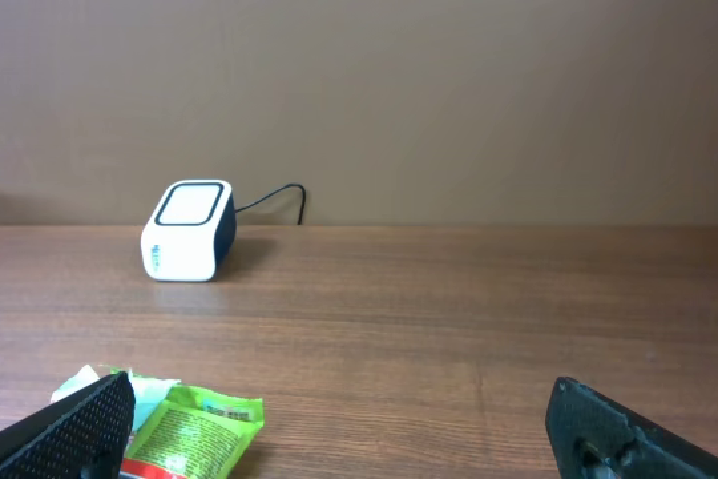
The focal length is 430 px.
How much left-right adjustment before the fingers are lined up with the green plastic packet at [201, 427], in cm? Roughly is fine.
Left: 9 centimetres
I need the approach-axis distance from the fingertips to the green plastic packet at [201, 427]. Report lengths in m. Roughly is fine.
About 0.12 metres
